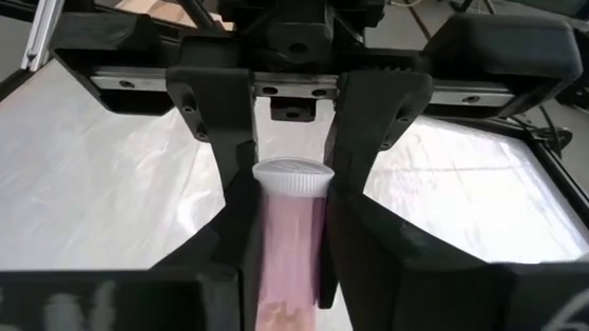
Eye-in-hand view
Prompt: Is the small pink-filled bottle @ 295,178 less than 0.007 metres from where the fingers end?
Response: nope

